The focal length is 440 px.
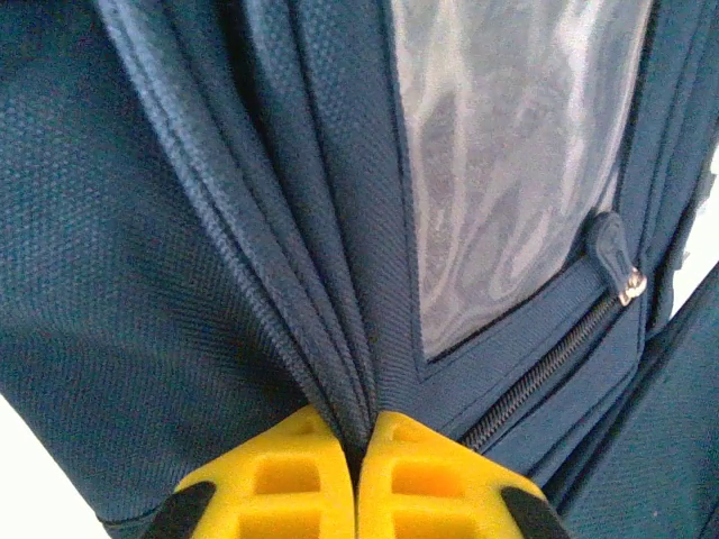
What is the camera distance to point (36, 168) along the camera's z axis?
0.209ft

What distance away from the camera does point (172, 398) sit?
0.087 meters

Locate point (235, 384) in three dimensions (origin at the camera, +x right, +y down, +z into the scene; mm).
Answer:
(-24, 23, 90)

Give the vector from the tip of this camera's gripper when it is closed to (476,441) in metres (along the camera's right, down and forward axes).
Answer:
(0.038, 0.019, 0.045)

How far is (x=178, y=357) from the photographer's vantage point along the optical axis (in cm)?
8.4

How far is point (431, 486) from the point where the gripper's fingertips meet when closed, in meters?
0.025

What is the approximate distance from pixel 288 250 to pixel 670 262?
199mm

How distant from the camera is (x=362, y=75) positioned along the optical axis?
7.0 cm

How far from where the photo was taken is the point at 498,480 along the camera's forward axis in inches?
2.54

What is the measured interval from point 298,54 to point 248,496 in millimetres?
65

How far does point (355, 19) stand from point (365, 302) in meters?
0.050

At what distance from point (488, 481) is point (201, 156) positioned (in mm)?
63

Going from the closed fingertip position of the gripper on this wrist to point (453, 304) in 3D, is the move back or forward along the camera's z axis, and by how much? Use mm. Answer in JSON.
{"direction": "forward", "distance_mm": 33}

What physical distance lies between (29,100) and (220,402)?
0.202 ft

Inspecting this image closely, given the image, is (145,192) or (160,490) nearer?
(145,192)

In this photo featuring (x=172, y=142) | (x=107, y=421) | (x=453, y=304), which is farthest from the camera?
(x=453, y=304)

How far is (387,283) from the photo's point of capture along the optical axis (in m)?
0.089

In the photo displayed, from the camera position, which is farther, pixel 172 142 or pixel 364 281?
pixel 364 281

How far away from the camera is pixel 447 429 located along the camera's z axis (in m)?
0.131

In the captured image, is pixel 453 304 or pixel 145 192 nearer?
pixel 145 192

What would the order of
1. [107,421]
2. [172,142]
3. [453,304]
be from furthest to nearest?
[453,304]
[107,421]
[172,142]

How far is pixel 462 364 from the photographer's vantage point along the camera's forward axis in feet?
0.432

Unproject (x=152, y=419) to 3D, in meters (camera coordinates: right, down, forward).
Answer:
(-0.040, 0.029, 0.087)

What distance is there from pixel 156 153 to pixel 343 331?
0.045 meters

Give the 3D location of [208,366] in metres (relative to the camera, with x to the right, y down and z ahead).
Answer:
(-0.028, 0.018, 0.087)

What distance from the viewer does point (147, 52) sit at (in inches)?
2.29

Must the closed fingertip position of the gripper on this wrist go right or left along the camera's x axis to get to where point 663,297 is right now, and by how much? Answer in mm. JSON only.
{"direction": "right", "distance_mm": 144}
